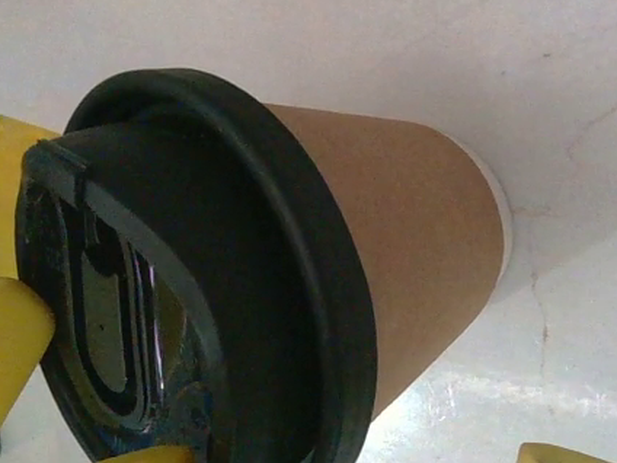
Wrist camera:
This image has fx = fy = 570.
Which is closer to where the photo was taken from, the spot at <191, 35> or the lid at <294, 294>?
Answer:
the lid at <294, 294>
Is the takeout coffee at <396, 236> at less than 20 cm from the camera?
Answer:
yes
Camera-to-spot at <354, 372> range in centimeters? Roughly is fine.
Answer:
8 cm
Does the spot at <427, 102> lie farther from the camera than the spot at <256, 265>?
Answer:
yes
Please give distance of the takeout coffee at <396, 236> from the spot at <191, 35>. Measure in centimeters. Roughly is fine.
Answer:
16 cm
What's the camera's distance to the spot at <229, 272> in centimeters? Roughly is fine.
Answer:
8 cm
What depth would a depth sensor at the camera report for the spot at <389, 187> in centimeters? Roughly is fine.
Answer:
11 cm
